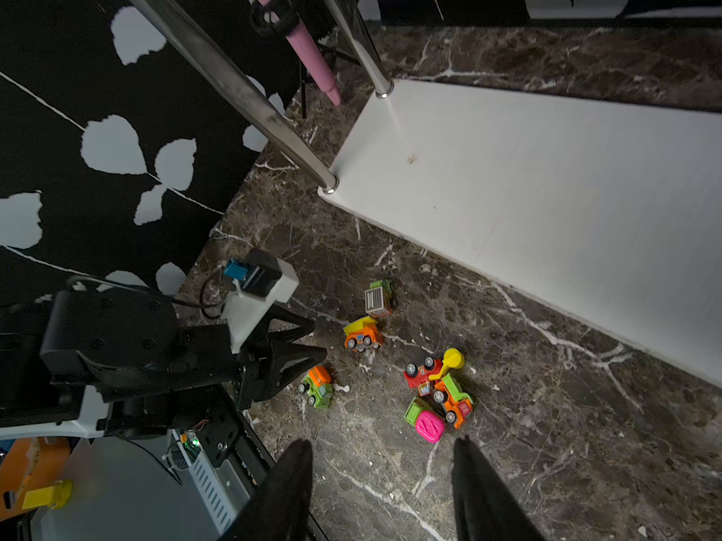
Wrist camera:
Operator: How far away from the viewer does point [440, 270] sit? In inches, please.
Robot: 15.8 inches.
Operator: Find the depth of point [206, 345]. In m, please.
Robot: 0.300 meters.
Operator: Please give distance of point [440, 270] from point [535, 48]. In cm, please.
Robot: 33.5 centimeters.
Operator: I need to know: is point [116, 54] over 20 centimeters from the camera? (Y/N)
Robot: Y.
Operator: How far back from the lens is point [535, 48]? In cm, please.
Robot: 43.2 centimeters.
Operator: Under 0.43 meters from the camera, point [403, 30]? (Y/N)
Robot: N.
